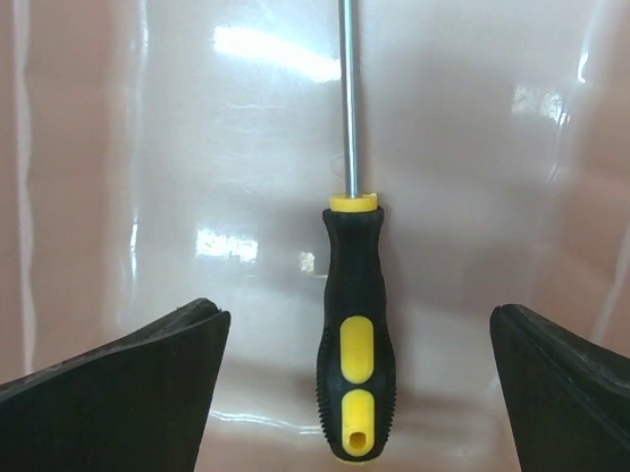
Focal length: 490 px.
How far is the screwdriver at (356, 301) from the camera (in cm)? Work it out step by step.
Real span ≈ 14.9 cm
Endpoints: (356, 47), (356, 462)
Apparent span = 462 − 47 = 415 px
Distance from the camera = focal length × real span ÷ apparent span = 490 × 14.9 ÷ 415 = 17.6 cm
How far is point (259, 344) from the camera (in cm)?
20.3
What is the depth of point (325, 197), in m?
0.183
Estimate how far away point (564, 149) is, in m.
0.176
